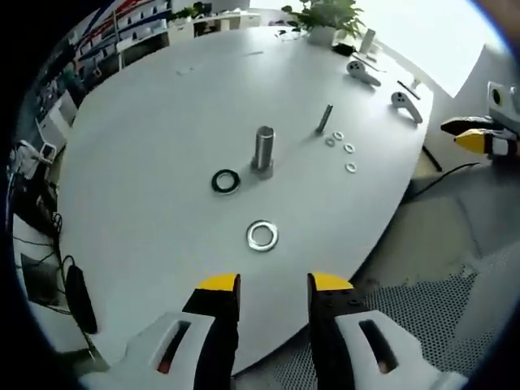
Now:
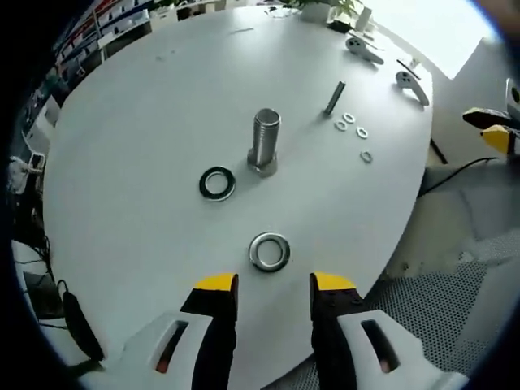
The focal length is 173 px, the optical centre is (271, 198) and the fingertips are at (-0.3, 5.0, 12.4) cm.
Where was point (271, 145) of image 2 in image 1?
[268, 154]
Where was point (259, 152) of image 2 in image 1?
[259, 159]
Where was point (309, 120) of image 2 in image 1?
[304, 136]
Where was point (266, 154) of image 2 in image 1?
[264, 161]
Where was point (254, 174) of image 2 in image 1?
[256, 176]
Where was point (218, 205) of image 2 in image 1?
[226, 199]
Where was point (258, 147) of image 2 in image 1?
[259, 155]
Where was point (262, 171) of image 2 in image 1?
[261, 175]
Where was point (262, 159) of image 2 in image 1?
[261, 165]
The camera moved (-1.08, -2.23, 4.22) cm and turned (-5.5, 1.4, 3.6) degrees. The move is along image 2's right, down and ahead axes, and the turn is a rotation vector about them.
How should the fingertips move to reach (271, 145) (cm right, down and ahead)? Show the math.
Match in image 1: (268, 154)
Lens distortion: small
Without the rotation = (268, 154) rotated by (5.5, -1.4, -3.6) degrees = (260, 136)
Shift in x = 260 - 271 = -11 px
Pixels from centre = 260 - 271 = -11 px
Depth = (focal length * move right - pixels from centre * move ahead) / shift = (173 * (-1.08) - (-11) * 4.22) / (-11) = (-186.84 - (-46.42)) / (-11) = -140.42 / (-11) = 12.8 cm
Right of the camera: about 0.0 cm
Down from the camera: about -4.1 cm
From the fingertips = (right, down, depth) - fingertips = (0.0, -4.1, 12.8) - (-0.3, 5.0, 12.4) = (0.3, -9.1, 0.4) cm
Would the fingertips close on that exact spot? no
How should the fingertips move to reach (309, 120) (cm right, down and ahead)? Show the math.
Match in image 1: (304, 136)
Lens distortion: too large to triangulate
Depth by eye: about 19.9 cm
Right of the camera: about 4.8 cm
Down from the camera: about -9.9 cm
From the fingertips = (right, down, depth) - fingertips = (4.8, -9.9, 19.9) - (-0.3, 5.0, 12.4) = (5.1, -14.9, 7.5) cm
Would the fingertips close on that exact spot? no
